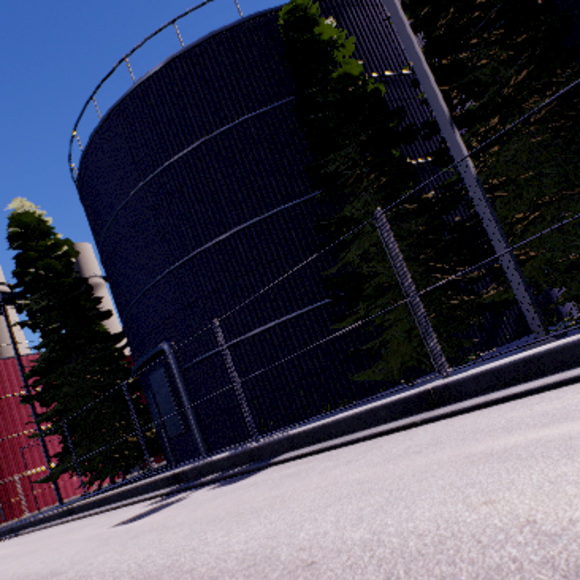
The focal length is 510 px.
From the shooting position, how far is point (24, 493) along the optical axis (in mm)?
37115

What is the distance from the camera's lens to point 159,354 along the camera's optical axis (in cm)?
1676

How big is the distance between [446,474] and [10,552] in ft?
28.5

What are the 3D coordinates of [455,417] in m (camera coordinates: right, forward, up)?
(1.40, 4.19, -1.08)

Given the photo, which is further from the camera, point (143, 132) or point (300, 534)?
point (143, 132)

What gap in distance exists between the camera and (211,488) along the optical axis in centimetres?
601

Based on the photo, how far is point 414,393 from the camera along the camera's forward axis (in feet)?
16.2

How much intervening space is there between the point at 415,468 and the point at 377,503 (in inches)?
21.4

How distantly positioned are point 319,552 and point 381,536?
0.26 meters

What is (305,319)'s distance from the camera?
14.6m

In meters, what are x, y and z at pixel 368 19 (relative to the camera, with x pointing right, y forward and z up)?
(2.55, 17.16, 8.69)

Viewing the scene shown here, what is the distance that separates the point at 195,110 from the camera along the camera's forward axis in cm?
1646

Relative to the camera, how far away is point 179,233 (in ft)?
54.1

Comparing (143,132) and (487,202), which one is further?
(143,132)

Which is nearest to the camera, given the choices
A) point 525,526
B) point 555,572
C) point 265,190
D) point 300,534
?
point 555,572

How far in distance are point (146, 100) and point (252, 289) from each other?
7418mm

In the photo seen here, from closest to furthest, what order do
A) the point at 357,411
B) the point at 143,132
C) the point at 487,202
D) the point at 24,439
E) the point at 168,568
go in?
the point at 168,568 → the point at 357,411 → the point at 487,202 → the point at 143,132 → the point at 24,439

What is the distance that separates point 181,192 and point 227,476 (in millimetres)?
11686

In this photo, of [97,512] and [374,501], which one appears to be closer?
[374,501]

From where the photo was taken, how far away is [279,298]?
49.0 ft

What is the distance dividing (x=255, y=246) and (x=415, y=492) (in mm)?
13373

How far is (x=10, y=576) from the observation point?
4884 mm

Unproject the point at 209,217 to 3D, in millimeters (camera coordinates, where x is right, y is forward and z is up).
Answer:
(-2476, 15987, 2188)
